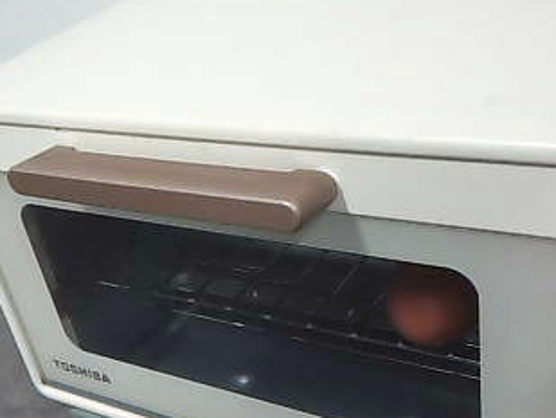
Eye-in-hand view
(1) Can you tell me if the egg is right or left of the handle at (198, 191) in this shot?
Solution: Right.
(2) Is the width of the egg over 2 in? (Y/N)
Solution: N.
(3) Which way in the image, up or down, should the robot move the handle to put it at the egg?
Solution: Down.
